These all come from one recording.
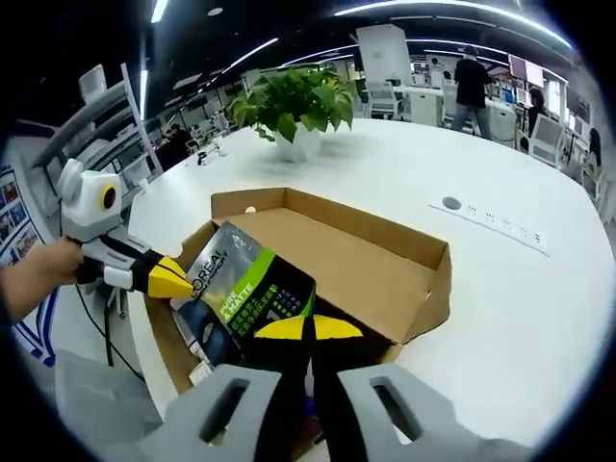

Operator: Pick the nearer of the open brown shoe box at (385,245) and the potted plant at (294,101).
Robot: the open brown shoe box
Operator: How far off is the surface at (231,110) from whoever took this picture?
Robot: 502mm
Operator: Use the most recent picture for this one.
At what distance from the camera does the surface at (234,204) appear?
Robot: 313mm
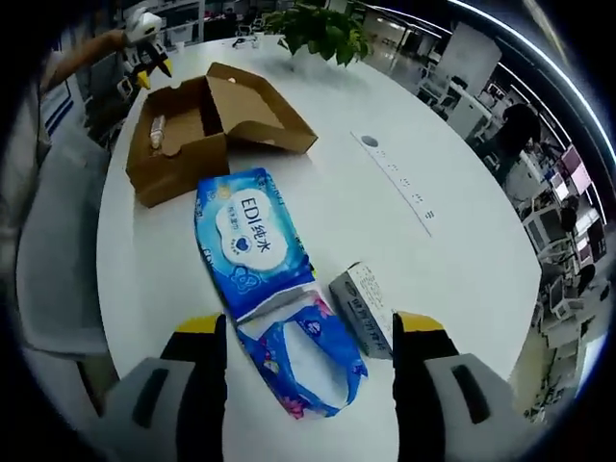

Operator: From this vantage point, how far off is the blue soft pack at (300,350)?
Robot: 162mm
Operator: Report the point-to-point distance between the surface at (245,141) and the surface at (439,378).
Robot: 414mm
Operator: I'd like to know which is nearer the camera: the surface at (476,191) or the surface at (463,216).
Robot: the surface at (463,216)
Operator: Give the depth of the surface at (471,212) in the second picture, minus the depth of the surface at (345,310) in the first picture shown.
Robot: 252mm
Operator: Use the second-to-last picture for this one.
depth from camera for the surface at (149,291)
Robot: 141mm
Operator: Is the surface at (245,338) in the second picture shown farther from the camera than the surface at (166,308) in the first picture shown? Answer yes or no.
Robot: no
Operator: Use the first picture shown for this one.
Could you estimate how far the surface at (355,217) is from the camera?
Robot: 293mm
